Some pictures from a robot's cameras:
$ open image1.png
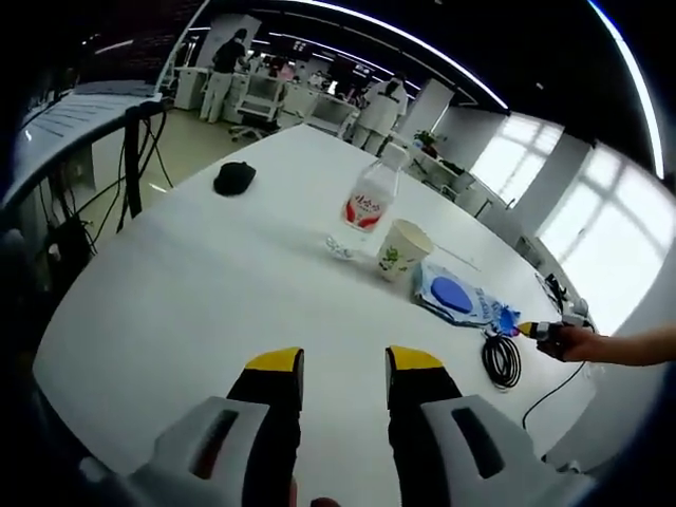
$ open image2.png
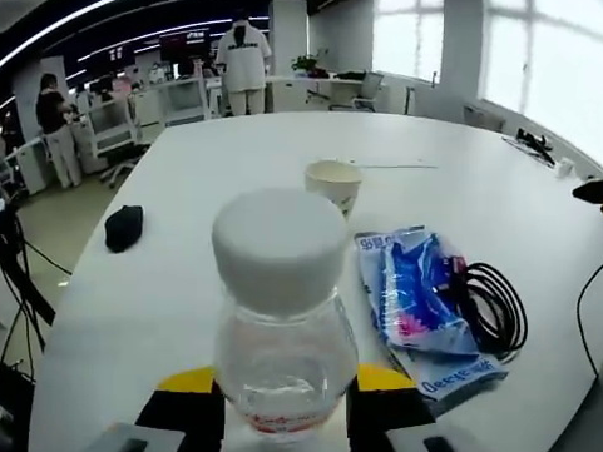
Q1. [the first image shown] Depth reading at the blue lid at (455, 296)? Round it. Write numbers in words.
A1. fifteen inches

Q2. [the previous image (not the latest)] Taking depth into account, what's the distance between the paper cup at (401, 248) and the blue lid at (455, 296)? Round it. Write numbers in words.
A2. seven inches

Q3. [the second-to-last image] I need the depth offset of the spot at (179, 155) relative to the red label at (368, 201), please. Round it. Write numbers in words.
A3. fifty-two inches

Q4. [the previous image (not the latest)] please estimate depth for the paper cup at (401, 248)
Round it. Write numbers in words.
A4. twelve inches

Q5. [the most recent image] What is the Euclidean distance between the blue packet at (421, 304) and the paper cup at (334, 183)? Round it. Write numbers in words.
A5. six inches

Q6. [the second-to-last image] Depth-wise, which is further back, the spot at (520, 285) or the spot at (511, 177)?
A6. the spot at (511, 177)

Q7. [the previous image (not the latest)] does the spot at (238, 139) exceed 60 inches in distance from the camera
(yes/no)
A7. yes

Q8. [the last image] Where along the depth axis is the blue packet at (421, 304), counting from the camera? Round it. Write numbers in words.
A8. nine inches

